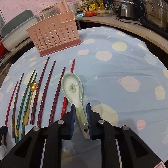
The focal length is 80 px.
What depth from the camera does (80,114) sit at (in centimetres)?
12.3

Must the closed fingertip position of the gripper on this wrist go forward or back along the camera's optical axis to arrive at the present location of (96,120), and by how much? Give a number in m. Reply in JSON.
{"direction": "back", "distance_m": 0.045}

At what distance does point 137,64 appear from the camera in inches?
6.85

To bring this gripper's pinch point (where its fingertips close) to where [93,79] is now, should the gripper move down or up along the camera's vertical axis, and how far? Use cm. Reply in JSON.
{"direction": "up", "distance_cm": 5.0}

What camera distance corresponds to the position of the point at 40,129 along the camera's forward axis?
0.062 m

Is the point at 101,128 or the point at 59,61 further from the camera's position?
the point at 59,61

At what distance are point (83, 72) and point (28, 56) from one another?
378 millimetres

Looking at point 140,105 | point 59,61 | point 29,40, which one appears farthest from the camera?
point 29,40

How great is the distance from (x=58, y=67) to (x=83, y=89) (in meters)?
0.110

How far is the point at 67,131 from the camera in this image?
6.6 centimetres

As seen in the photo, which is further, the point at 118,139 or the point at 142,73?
the point at 142,73

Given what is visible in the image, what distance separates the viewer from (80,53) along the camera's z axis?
239 mm

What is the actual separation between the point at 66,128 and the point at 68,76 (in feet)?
0.342

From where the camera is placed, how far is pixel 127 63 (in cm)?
18.3

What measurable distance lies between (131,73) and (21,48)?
28.84 inches

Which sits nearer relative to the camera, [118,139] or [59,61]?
[118,139]

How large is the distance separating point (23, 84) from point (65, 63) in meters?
0.161

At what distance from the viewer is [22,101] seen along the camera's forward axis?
0.168 meters

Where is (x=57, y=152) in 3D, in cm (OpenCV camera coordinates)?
(-1.8, 4.8, 3.8)

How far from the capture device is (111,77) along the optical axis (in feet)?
0.541

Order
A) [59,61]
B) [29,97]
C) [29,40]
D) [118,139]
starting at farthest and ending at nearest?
[29,40] → [59,61] → [29,97] → [118,139]

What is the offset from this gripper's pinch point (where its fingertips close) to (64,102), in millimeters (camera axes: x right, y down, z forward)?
(-34, -7, 19)

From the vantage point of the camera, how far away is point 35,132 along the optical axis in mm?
55

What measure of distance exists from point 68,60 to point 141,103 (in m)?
0.216

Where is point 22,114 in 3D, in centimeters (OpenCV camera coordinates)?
(-15.7, 7.7, 14.8)

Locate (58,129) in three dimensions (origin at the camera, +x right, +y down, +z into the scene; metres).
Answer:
(-0.024, 0.043, 0.065)

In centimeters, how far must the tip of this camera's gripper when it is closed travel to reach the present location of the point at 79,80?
5.3
